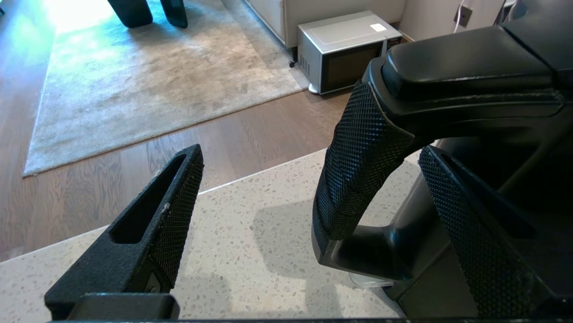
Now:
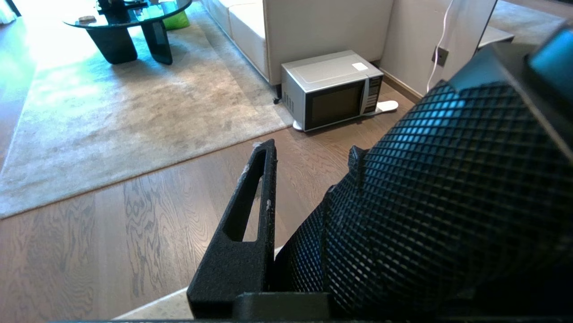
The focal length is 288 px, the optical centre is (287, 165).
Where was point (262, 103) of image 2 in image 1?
[277, 66]
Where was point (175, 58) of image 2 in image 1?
[190, 21]
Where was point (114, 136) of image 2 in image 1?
[134, 98]
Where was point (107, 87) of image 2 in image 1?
[125, 50]
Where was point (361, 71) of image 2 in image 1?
[379, 32]
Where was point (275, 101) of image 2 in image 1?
[291, 64]
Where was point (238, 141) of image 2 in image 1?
[255, 103]
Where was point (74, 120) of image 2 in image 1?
[96, 83]
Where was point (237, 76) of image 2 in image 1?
[252, 39]
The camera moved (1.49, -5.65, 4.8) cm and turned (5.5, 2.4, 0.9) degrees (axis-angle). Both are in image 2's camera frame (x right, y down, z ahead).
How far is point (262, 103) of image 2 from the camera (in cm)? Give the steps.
Match in image 1: (277, 66)
Lens distortion: small
With the camera's turn undone = (277, 66) rotated by (-5.5, -2.4, -0.9) degrees = (264, 96)
Parallax in y = 96 − 103 = -7 px, too small to triangulate
Depth ≈ 188.1 cm
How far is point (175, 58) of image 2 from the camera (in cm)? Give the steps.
Match in image 1: (190, 21)
Lens distortion: small
With the camera's turn undone = (190, 21) rotated by (-5.5, -2.4, -0.9) degrees = (179, 54)
Parallax in x = 179 − 175 = 4 px, too small to triangulate
Depth ≈ 234.6 cm
